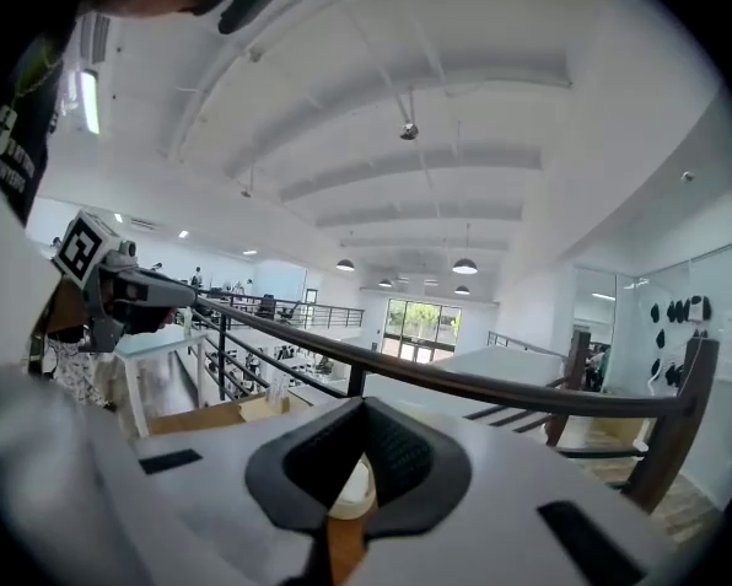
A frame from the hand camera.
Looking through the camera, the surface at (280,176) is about 11.1 feet away.
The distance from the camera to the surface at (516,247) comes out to 12.1 feet.
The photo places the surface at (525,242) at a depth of 10.1 feet.
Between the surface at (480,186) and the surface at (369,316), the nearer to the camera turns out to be the surface at (480,186).
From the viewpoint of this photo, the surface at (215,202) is 11.3 feet away.
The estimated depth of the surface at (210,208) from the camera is 11.2 feet.
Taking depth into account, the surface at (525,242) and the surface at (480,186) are 5.0 feet apart.
